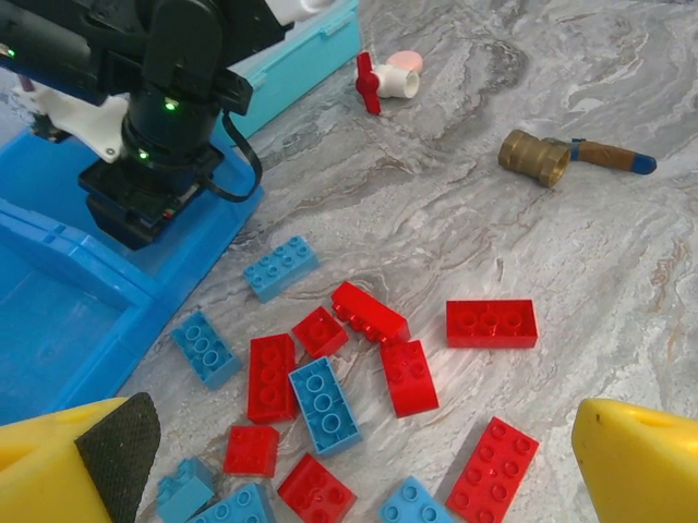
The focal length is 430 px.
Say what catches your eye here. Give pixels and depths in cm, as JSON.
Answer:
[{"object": "loose legos", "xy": [492, 324], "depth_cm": 31.9}]

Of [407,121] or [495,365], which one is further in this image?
[407,121]

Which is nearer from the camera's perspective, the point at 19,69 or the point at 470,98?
the point at 19,69

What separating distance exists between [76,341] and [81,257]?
0.133 m

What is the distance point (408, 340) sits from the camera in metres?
0.343

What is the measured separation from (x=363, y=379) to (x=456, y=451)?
84mm

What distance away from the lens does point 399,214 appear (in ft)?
1.386

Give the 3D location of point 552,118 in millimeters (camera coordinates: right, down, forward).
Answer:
(214, -156, 459)

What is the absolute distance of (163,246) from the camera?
444mm

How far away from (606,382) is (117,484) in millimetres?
312

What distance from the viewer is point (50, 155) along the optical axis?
0.456m

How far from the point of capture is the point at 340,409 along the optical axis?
30.7 centimetres

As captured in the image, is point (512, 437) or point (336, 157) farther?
point (336, 157)

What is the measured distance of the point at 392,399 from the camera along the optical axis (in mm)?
305

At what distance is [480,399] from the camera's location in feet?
1.008

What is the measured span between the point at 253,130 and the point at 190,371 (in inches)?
12.39

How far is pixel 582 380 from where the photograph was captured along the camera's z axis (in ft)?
0.985

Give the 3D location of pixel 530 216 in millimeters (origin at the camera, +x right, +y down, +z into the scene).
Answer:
(161, -42, 391)
